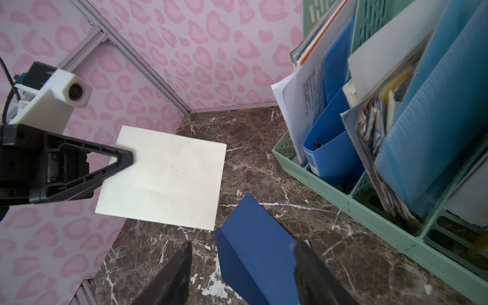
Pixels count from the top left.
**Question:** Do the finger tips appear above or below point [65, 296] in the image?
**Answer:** above

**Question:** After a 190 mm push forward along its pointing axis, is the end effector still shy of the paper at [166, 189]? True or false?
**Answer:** false

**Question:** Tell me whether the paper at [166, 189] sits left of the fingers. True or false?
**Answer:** true

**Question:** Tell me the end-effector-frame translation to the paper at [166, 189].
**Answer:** left: 89 mm, down: 37 mm and forward: 97 mm

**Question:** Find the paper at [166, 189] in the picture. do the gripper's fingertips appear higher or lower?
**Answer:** lower

